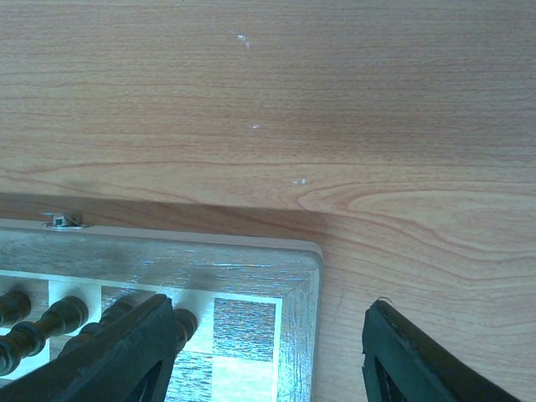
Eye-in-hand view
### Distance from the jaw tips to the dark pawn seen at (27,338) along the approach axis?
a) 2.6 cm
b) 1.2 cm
a

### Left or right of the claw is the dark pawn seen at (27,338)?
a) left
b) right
a

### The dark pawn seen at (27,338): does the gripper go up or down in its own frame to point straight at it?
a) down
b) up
a

